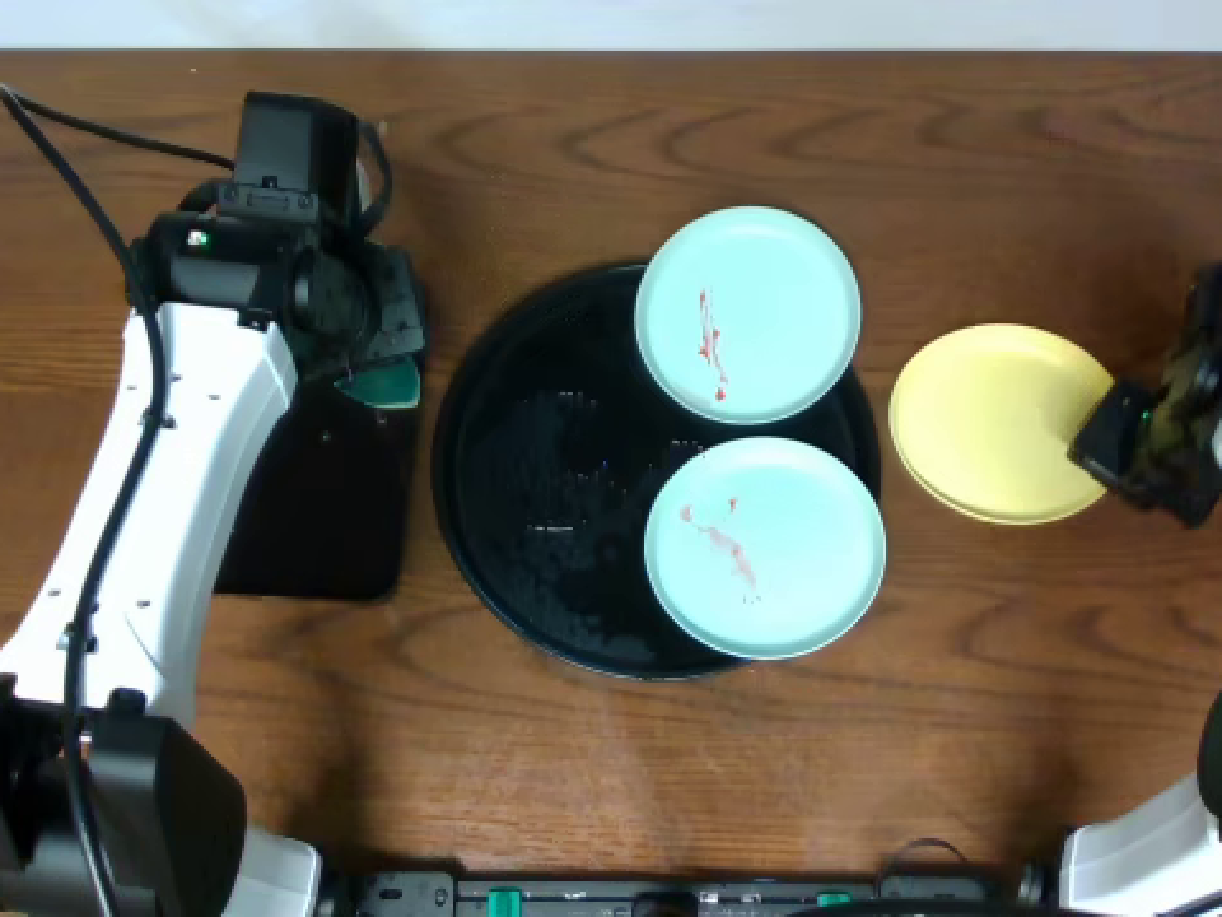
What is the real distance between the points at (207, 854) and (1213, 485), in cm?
68.8
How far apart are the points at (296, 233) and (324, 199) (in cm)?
7.7
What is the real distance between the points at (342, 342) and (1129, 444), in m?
0.532
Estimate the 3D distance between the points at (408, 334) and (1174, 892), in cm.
50.9
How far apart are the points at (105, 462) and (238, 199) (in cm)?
17.1
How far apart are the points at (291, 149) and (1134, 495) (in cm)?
61.7
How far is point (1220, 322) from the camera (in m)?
0.700
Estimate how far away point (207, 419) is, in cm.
47.7
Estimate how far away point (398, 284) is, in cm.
69.6
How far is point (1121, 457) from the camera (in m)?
0.811
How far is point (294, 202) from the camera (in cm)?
57.5
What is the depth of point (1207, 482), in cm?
80.2
